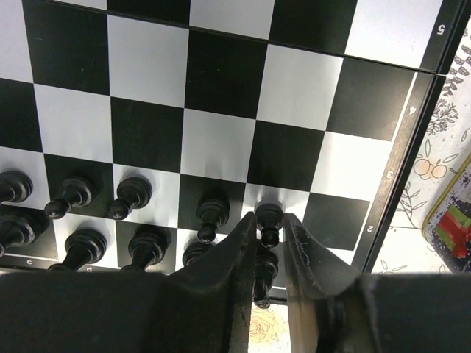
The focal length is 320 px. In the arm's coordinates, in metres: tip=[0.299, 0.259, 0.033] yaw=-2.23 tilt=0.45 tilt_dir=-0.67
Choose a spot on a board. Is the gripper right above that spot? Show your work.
Board: pixel (114, 91)
Spot straight below the gripper: (270, 216)
Gap right in the picture ≈ -0.065 m
Gap up in the picture ≈ 0.058 m
Picture right, in the arm's axes = (cos(yaw), sin(yaw)) = (cos(-2.23), sin(-2.23)) = (-0.612, -0.790)
Picture up, in the arm's axes = (-sin(yaw), cos(yaw)) = (0.790, -0.612)
Move = gap right × picture right + gap up × picture up = -0.065 × (-0.612, -0.790) + 0.058 × (0.790, -0.612) = (0.086, 0.016) m
Goal = tip + move = (0.299, 0.259) + (0.086, 0.016) = (0.385, 0.275) m
Length of the move = √(0.086² + 0.016²) = 0.087 m
Lined up (within 0.02 m)? 0.087 ≥ 0.02, so no
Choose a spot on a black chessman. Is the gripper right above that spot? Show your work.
Black chessman: pixel (12, 185)
Spot straight below the gripper: (270, 216)
Gap right in the picture ≈ -0.119 m
Gap up in the picture ≈ 0.017 m
Picture right, in the arm's axes = (cos(yaw), sin(yaw)) = (cos(-2.23), sin(-2.23)) = (-0.612, -0.790)
Picture up, in the arm's axes = (-sin(yaw), cos(yaw)) = (0.790, -0.612)
Move = gap right × picture right + gap up × picture up = -0.119 × (-0.612, -0.790) + 0.017 × (0.790, -0.612) = (0.086, 0.084) m
Goal = tip + move = (0.299, 0.259) + (0.086, 0.084) = (0.385, 0.343) m
Length of the move = √(0.086² + 0.084²) = 0.120 m
Lined up (within 0.02 m)? 0.120 ≥ 0.02, so no
